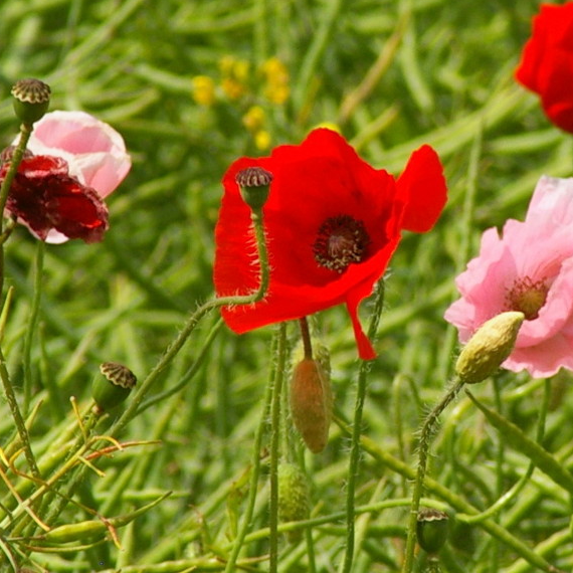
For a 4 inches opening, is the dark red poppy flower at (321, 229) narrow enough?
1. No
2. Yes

2

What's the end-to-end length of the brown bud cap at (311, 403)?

1 inch.

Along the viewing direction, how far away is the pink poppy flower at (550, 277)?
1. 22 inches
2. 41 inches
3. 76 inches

1

